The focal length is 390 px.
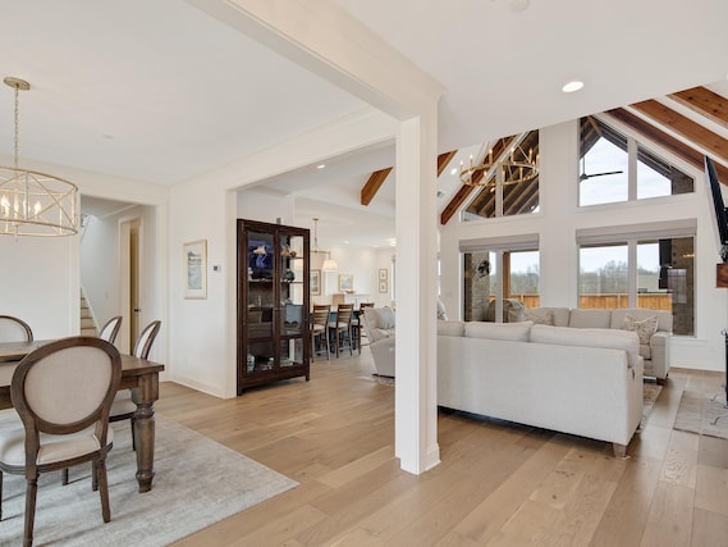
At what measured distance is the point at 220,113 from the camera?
3.29m

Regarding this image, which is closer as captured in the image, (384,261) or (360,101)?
(360,101)

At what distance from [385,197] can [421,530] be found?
635 centimetres

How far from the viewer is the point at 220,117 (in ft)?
11.0

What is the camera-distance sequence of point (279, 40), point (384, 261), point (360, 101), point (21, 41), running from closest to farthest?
point (279, 40) → point (21, 41) → point (360, 101) → point (384, 261)

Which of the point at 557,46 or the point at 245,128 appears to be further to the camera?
the point at 245,128

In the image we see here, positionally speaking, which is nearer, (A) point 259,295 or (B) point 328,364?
(A) point 259,295

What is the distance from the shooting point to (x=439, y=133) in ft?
12.2

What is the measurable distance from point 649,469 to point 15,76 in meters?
5.08

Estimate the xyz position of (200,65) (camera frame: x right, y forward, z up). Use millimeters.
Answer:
(-1072, 2568, 1356)

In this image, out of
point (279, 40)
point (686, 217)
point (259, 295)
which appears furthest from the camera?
point (686, 217)

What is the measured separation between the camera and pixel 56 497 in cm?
235

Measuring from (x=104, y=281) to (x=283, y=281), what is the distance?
3957 mm

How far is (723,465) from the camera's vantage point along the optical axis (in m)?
2.77

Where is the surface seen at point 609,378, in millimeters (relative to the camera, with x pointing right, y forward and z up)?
(1846, 2987, -788)

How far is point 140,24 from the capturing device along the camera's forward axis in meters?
2.16

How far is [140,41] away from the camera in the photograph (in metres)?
2.30

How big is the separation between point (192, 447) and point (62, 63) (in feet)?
9.30

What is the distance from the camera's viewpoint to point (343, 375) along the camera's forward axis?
5.63m

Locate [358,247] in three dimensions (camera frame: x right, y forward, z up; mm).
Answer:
(-164, 12397, 806)

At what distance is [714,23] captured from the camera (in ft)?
7.19

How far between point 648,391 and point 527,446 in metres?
2.73

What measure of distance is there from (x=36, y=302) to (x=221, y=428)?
272cm
